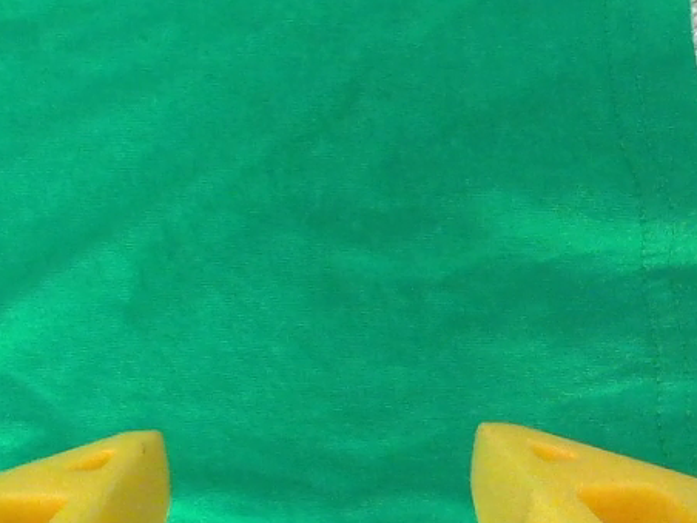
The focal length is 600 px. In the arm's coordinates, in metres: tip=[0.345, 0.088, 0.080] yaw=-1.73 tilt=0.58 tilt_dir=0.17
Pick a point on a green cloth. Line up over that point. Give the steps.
Green cloth: at (266, 162)
Where the gripper would land: (370, 390)
Error right in the picture ≈ -0.026 m
Error up in the picture ≈ 0.060 m
Picture right, in the arm's axes = (cos(yaw), sin(yaw)) = (cos(-1.73), sin(-1.73)) = (-0.159, -0.987)
Picture up, in the arm's axes = (-sin(yaw), cos(yaw)) = (0.987, -0.159)
Move = error right * picture right + error up * picture up = -0.026 * (-0.159, -0.987) + 0.060 * (0.987, -0.159) = (0.063, 0.016) m
Goal = tip + move = (0.345, 0.088) + (0.063, 0.016) = (0.408, 0.104) m
Distance to move = sqrt(0.063^2 + 0.016^2) = 0.065 m
Lined up already (within 0.02 m)? 0.065 >= 0.02, so no
